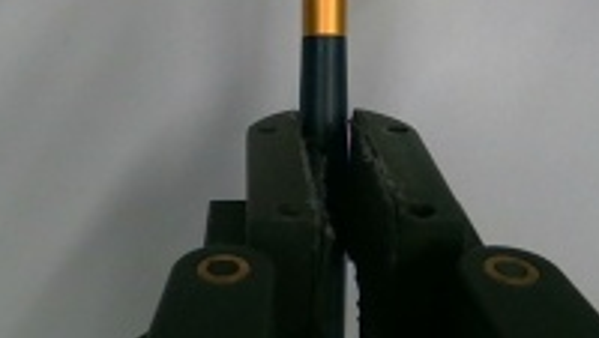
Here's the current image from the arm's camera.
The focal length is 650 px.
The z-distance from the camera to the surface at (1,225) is 13 centimetres.
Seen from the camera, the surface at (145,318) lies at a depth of 13 centimetres.
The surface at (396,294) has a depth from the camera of 7 centimetres.
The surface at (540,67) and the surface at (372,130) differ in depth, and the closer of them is the surface at (372,130).
